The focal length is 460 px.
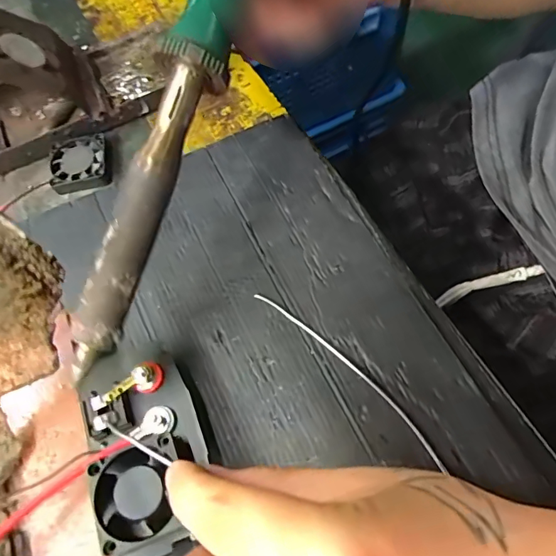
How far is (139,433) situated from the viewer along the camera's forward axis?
22.0cm

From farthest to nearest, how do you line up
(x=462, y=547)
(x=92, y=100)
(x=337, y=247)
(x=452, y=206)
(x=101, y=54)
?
1. (x=452, y=206)
2. (x=101, y=54)
3. (x=92, y=100)
4. (x=337, y=247)
5. (x=462, y=547)

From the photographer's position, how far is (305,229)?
0.290m

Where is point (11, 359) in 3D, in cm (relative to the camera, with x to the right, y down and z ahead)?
(-13.1, 4.0, 22.6)

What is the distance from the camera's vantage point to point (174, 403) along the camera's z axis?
0.781 feet

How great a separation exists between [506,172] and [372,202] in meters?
0.118

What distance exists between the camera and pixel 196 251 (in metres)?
0.291

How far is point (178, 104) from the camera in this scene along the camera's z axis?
0.188 m

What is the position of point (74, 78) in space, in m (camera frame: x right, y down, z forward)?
(-0.141, -0.138, 0.317)

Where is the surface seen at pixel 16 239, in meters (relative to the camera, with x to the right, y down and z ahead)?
(-0.119, -0.018, 0.209)

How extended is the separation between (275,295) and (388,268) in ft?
0.228

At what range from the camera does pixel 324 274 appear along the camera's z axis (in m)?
0.278

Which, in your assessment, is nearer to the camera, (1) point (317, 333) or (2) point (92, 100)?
(1) point (317, 333)

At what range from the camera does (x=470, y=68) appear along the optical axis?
0.901 meters

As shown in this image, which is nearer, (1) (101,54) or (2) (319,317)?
(2) (319,317)

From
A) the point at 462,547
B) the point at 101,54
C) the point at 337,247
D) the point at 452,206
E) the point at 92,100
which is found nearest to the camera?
the point at 462,547

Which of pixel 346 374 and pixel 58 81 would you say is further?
pixel 58 81

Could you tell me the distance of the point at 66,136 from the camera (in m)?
0.331

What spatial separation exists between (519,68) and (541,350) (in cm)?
26.2

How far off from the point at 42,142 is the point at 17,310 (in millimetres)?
163

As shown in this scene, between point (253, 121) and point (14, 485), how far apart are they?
0.270 m

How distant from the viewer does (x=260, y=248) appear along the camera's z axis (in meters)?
0.287

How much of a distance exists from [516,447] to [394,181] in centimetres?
27.6
